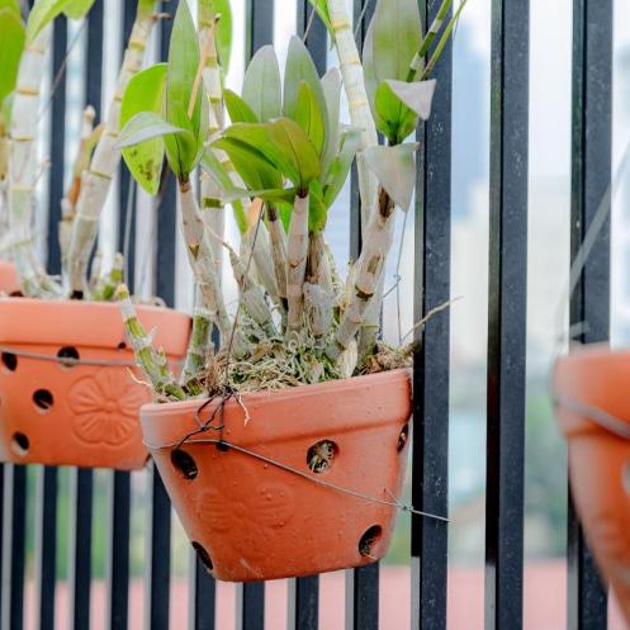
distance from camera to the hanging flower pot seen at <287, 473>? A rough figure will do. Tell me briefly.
1.3 m from the camera.
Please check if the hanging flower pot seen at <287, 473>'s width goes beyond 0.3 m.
no
